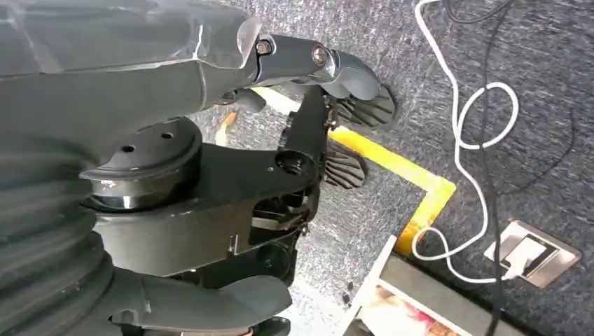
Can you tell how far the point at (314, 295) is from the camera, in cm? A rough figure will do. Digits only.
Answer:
111
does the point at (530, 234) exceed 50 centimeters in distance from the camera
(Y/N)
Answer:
Y
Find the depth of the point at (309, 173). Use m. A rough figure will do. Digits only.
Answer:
0.37
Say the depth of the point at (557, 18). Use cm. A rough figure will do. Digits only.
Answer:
47
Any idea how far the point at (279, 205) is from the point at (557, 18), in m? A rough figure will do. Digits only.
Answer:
0.53
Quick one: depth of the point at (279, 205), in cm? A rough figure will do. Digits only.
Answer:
34
